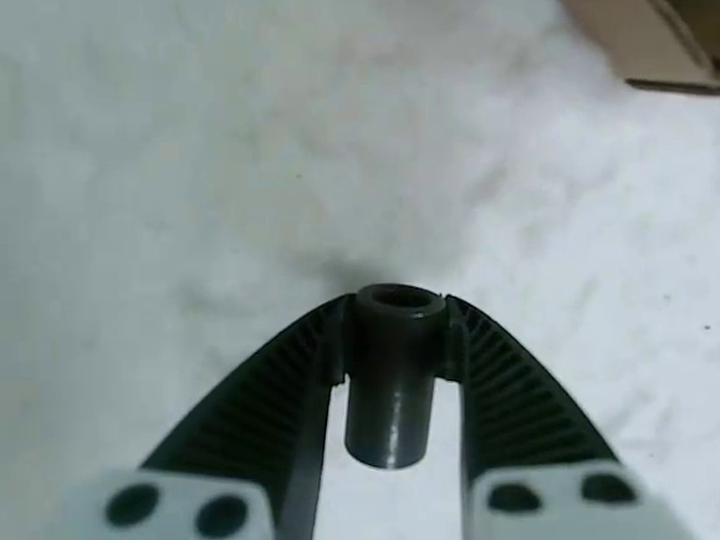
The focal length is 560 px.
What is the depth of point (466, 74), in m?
0.128
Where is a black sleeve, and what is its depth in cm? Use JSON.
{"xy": [396, 391], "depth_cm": 11.8}
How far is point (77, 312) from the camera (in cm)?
13.5
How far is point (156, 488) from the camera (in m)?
0.075
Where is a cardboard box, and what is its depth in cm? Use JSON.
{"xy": [647, 16], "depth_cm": 9.0}
